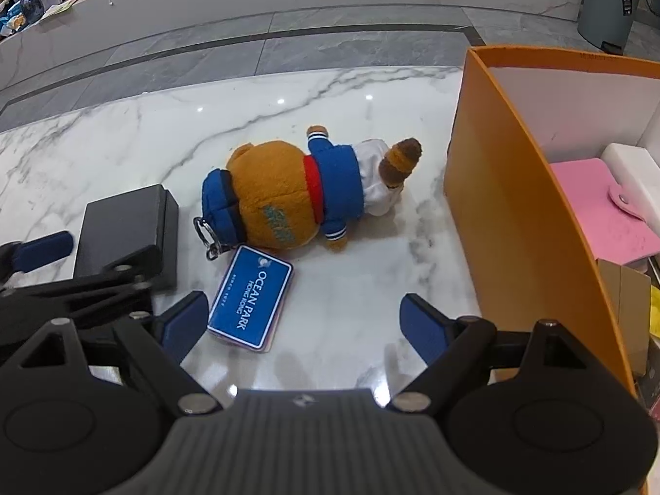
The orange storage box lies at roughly 13.8 cm from the camera.
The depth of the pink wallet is 18.4 cm.
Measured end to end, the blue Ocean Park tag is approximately 5.9 cm.
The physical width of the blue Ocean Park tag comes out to 3.9 cm.
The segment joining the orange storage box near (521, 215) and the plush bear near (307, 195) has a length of 11.9 cm.
